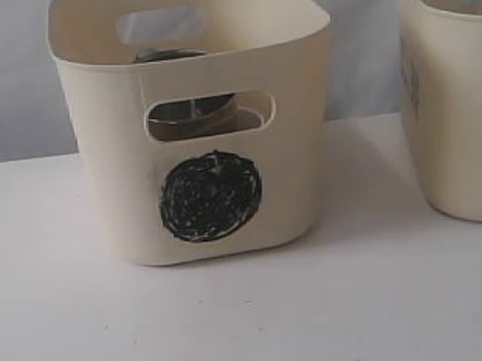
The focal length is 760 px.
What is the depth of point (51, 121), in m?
0.769
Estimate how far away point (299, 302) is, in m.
0.476
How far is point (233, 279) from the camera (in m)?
0.506
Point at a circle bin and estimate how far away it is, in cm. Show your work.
Location: (182, 195)
Edges: (76, 133), (325, 97)
Apparent size = √((325 - 76)² + (133 - 97)²) = 252 px
True size ≈ 15.8 cm
Depth = focal length × true size / apparent size = 760 × 15.8 / 252 = 47.7 cm
